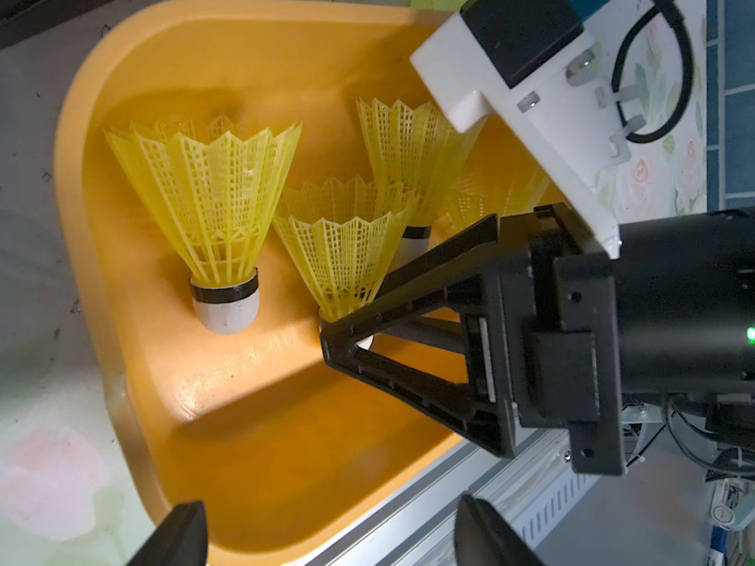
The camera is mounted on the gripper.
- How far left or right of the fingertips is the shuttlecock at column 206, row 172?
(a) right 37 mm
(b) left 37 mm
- (b)
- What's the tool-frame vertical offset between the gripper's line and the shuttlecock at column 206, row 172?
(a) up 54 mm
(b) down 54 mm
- (a)
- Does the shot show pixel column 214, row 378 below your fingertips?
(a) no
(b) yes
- (a)
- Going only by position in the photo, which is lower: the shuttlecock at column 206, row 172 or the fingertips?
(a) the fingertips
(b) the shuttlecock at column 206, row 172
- (a)
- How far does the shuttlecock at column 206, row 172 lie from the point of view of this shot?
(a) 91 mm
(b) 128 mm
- (b)
